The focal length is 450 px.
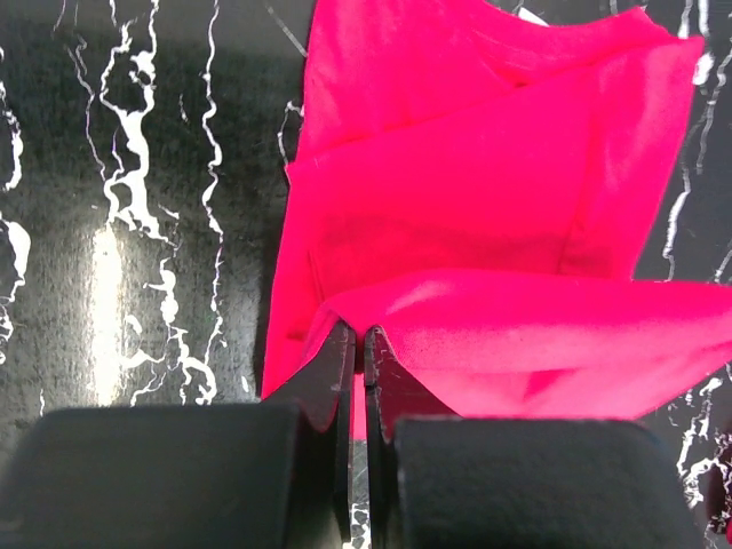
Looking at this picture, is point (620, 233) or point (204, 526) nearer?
point (204, 526)

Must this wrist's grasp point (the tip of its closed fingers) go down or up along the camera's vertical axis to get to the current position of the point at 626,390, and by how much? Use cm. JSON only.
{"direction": "down", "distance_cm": 4.2}

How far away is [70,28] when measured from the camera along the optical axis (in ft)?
0.671

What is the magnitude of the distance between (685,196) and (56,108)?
15.50 inches

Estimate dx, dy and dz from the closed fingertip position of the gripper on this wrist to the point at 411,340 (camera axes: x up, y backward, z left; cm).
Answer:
(-0.3, -1.1, -1.8)

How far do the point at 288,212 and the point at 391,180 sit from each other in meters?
0.059

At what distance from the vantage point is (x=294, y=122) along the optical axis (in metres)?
0.239

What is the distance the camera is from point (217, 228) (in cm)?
23.9

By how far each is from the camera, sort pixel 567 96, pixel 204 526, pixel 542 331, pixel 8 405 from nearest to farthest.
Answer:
pixel 204 526, pixel 542 331, pixel 8 405, pixel 567 96

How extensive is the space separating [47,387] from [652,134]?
379 mm

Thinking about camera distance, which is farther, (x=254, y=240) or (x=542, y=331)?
(x=254, y=240)

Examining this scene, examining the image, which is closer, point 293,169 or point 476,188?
point 293,169

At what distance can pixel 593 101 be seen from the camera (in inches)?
10.54

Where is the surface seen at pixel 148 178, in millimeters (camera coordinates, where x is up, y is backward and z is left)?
(51, -226, 112)

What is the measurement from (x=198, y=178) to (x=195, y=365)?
103 mm

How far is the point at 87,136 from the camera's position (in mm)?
215

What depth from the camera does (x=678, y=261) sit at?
329 mm

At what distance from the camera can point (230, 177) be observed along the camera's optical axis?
0.236m

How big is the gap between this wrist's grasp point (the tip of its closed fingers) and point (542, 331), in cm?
7.6

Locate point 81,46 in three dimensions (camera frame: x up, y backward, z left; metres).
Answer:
(0.109, -0.207, 0.134)

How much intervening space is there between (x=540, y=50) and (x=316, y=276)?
7.31 inches

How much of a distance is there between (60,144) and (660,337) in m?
0.297

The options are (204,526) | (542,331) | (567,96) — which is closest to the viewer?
(204,526)

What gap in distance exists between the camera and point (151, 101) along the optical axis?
8.63 inches

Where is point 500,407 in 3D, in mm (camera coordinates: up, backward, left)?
(-65, -224, -67)

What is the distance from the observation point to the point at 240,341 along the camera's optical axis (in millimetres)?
255

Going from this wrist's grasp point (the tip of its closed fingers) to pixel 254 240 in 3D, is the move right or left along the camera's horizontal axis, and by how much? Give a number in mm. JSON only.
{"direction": "left", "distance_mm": 60}
